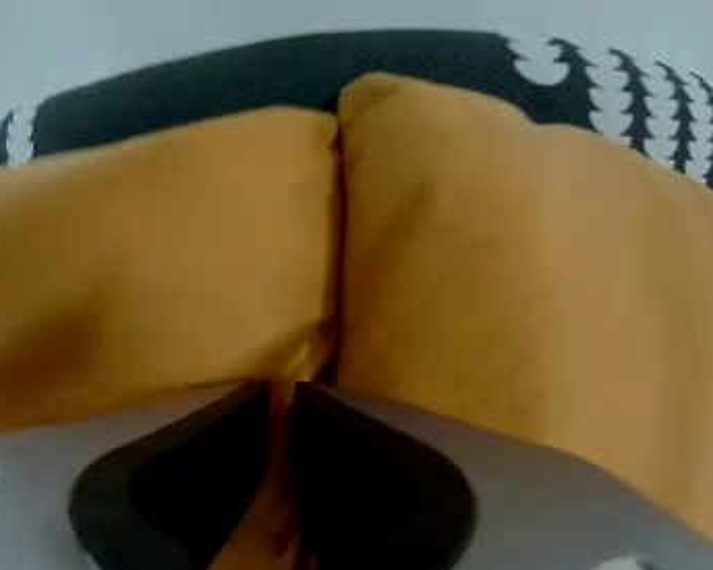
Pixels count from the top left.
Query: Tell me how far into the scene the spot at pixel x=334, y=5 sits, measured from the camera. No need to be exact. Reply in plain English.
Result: From where the picture was taken, the spot at pixel x=334, y=5 is about 19cm away.
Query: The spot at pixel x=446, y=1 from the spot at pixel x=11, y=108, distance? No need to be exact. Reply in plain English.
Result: The spot at pixel x=446, y=1 and the spot at pixel x=11, y=108 sit about 45cm from each other.
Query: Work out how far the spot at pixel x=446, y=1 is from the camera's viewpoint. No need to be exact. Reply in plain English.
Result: The depth of the spot at pixel x=446, y=1 is 19cm.
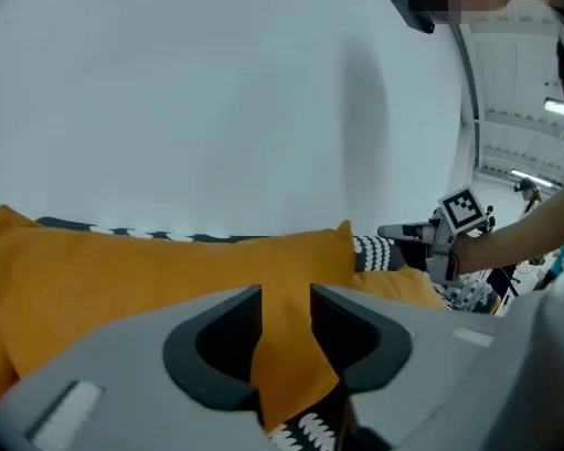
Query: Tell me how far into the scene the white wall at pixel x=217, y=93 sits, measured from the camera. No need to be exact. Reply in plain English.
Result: From where the picture was taken, the white wall at pixel x=217, y=93 is about 22cm away.
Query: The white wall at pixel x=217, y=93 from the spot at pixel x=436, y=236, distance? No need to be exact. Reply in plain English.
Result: The white wall at pixel x=217, y=93 and the spot at pixel x=436, y=236 sit about 45cm from each other.
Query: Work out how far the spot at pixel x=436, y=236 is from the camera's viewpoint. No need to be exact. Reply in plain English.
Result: The depth of the spot at pixel x=436, y=236 is 22cm.
